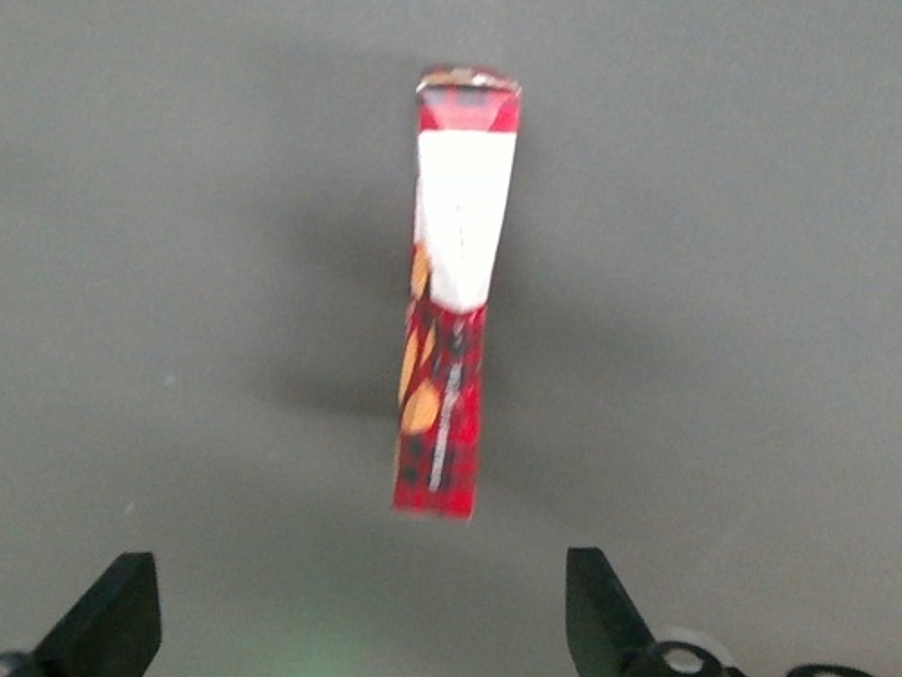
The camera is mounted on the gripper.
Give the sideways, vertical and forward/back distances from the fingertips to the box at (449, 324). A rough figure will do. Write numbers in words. right three centimetres; up three centimetres; forward sixteen centimetres
